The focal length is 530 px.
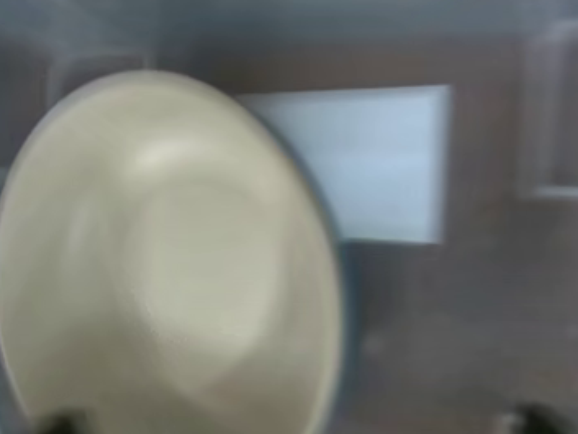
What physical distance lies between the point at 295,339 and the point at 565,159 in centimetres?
14.1

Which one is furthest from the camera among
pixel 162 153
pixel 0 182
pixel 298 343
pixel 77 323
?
pixel 0 182

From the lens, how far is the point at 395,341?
0.250m

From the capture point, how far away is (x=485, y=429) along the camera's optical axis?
0.771ft

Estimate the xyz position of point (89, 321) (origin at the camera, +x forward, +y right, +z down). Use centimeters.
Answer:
(29.4, -11.2, 5.9)

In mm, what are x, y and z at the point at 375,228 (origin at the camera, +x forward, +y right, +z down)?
(252, 41, 6)

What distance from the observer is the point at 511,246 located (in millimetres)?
228

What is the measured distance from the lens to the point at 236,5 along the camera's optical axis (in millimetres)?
274

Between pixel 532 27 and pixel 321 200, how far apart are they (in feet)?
0.384

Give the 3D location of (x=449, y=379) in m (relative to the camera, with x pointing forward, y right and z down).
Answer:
(0.241, 0.074, 0.075)

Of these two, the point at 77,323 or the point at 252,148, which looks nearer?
the point at 252,148

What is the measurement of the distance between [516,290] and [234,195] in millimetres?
138

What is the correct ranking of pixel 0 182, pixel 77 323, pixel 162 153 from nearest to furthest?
pixel 162 153
pixel 77 323
pixel 0 182

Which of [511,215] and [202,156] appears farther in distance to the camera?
[202,156]

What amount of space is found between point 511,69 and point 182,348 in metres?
0.209

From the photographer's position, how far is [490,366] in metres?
0.233

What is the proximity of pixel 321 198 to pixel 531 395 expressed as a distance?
12.9 centimetres

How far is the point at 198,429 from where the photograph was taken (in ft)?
0.852

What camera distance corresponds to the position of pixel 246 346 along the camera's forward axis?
10.50 inches

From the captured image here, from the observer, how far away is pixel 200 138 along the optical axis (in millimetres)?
254

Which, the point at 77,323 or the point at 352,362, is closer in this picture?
the point at 352,362

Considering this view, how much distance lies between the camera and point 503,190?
22.9cm

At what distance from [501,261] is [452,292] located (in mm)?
25
